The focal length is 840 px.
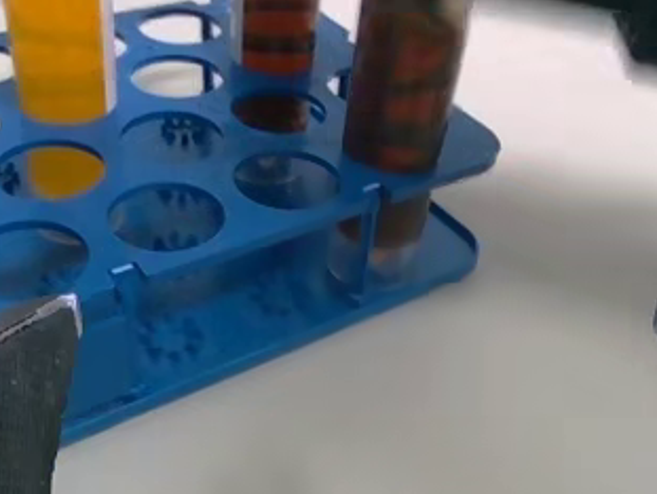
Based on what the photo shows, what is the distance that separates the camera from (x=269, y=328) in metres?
0.230

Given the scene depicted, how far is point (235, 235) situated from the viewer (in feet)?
0.654

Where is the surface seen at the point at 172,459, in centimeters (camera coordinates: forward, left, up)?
(19.6, 3.7, -5.0)

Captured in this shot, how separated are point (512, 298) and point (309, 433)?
3.24 inches

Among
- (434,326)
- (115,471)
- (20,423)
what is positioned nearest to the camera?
(20,423)

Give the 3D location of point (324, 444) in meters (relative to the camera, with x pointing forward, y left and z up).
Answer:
(0.204, 0.001, -0.048)

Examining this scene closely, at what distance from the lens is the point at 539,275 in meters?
0.263

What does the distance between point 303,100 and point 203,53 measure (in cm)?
4.0

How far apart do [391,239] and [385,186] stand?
0.026 m

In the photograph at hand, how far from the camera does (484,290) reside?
0.256 m

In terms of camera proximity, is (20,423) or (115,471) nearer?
(20,423)

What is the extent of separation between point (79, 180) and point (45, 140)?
16 millimetres

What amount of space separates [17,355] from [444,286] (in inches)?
7.41

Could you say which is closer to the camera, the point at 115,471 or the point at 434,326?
the point at 115,471

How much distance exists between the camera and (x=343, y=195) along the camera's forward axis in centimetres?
21.7

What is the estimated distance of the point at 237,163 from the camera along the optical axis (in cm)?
22.3

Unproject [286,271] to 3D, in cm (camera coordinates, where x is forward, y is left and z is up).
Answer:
(24.8, 1.3, -0.7)

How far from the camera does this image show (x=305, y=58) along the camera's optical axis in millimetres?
262

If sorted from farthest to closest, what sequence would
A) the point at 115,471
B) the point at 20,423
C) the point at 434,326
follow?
the point at 434,326 > the point at 115,471 > the point at 20,423

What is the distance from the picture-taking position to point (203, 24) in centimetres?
30.3

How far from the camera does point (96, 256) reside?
0.185 metres

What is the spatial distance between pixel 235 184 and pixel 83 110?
0.169 feet
